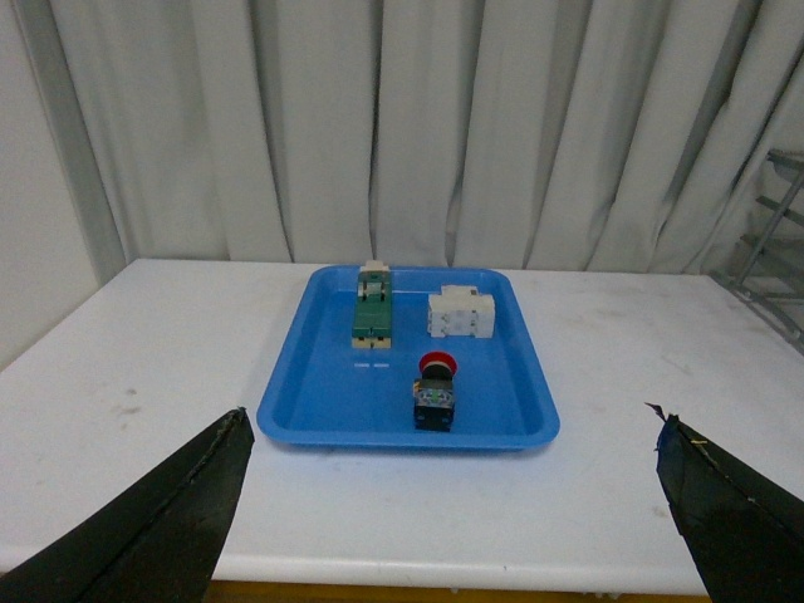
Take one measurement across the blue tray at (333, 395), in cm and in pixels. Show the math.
Physical size ≈ 25.9 cm
Edges: (280, 354), (538, 360)
Size in pixels = √((538 − 280)² + (360 − 354)²) = 258 px
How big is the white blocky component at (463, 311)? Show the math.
Physical size ≈ 7.5 cm
Edges: (429, 311), (494, 311)
Size in pixels = 494 − 429 = 65 px
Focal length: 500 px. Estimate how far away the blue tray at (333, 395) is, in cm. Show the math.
Depth = focal length × physical size ÷ size in pixels = 500 × 25.9 ÷ 258 = 50.2 cm
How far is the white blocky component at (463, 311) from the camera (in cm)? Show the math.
Depth = focal length × physical size ÷ size in pixels = 500 × 7.5 ÷ 65 = 57.7 cm
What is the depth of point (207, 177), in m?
0.688
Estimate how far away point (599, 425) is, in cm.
47.7
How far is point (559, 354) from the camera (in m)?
0.574
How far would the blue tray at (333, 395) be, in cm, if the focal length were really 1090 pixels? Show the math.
Depth = focal length × physical size ÷ size in pixels = 1090 × 25.9 ÷ 258 = 109.4 cm
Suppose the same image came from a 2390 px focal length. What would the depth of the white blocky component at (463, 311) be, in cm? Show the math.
Depth = focal length × physical size ÷ size in pixels = 2390 × 7.5 ÷ 65 = 275.8 cm
